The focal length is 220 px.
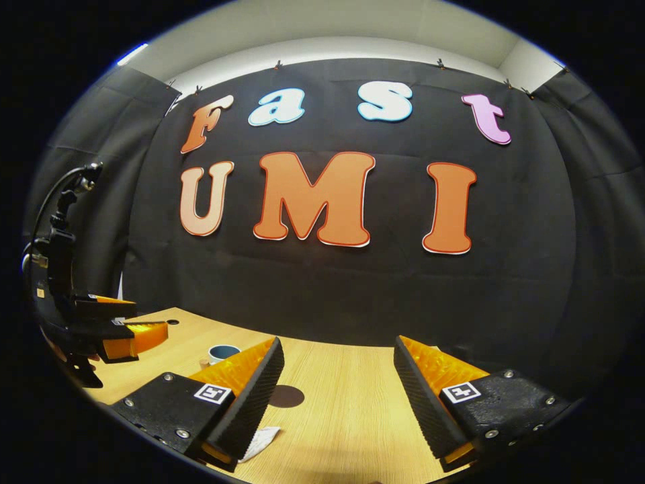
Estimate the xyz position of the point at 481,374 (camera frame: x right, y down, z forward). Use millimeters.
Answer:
(79, 77, 66)

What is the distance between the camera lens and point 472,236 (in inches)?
20.46

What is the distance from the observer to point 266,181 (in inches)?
25.42

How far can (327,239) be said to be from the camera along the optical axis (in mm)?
612

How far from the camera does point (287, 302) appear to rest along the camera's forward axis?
66.6 centimetres

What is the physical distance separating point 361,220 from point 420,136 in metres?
0.36

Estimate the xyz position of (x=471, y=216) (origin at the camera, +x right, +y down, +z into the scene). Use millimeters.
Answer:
(432, -88, 517)

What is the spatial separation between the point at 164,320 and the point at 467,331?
112.4cm

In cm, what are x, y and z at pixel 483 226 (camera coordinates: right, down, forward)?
(47.6, -5.8, 50.9)

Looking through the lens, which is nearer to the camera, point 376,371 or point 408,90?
point 376,371

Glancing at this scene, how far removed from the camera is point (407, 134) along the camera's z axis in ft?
1.80

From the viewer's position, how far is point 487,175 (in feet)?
1.62

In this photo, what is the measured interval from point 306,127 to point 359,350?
2.782 ft

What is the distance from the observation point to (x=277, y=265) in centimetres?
65.9

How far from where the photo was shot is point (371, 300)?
0.60m

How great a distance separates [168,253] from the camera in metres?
0.78

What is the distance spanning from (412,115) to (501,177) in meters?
0.37

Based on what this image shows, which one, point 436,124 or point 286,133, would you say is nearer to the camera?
point 436,124

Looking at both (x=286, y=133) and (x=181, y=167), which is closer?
(x=286, y=133)

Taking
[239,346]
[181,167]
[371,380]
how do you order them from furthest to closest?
1. [181,167]
2. [239,346]
3. [371,380]

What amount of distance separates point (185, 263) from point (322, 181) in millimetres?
654

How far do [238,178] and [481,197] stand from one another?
2.579 feet

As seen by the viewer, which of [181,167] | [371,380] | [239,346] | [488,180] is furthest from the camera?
[181,167]
